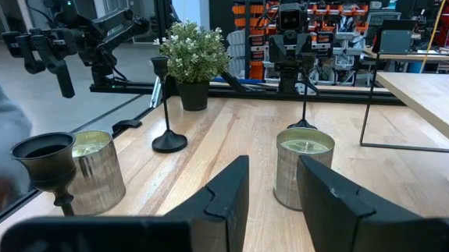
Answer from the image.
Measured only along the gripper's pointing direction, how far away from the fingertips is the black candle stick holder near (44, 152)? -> 0.043 metres
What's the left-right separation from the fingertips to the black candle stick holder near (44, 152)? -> Left: 0.137 metres
